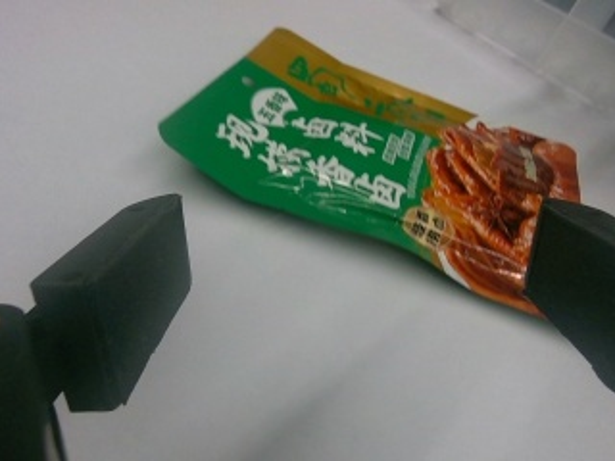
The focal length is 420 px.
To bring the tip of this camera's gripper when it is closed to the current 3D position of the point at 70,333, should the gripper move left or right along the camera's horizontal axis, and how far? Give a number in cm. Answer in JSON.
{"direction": "left", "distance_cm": 4.8}

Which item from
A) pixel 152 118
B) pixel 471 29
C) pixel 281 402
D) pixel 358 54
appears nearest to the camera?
pixel 281 402

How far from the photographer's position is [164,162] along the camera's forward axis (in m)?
0.213

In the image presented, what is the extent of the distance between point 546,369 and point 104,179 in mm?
217

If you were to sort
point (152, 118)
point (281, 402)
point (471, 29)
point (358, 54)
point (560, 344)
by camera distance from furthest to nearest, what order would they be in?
point (471, 29)
point (358, 54)
point (152, 118)
point (560, 344)
point (281, 402)

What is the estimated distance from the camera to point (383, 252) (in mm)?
202

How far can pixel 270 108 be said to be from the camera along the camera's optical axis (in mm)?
239

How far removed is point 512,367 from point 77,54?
29.0 centimetres

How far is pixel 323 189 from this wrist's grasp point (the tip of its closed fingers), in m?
0.100

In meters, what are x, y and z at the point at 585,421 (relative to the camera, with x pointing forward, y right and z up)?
(0.164, 0.114, -0.079)

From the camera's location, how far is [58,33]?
10.46 inches

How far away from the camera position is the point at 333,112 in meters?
0.254

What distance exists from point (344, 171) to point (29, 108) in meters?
0.163

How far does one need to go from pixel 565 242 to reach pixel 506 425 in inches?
4.22

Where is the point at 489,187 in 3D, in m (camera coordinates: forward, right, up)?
(0.231, 0.103, 0.025)

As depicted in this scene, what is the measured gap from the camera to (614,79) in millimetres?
327

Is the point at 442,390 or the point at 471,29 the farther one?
the point at 471,29

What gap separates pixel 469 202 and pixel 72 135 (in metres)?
0.206

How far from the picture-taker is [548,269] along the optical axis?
0.287 feet

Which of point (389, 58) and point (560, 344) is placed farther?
point (389, 58)

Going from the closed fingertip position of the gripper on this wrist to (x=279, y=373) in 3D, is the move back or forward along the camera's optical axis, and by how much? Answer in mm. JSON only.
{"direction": "forward", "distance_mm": 47}

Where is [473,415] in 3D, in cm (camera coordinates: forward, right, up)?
(15.7, 6.4, -7.2)

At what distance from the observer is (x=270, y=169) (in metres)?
0.210

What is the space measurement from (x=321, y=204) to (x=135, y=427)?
116mm

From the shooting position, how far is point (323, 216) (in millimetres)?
196

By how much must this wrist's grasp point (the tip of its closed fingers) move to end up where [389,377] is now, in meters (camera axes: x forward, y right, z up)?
(0.054, 0.021, -0.062)

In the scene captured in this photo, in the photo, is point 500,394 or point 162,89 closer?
point 500,394
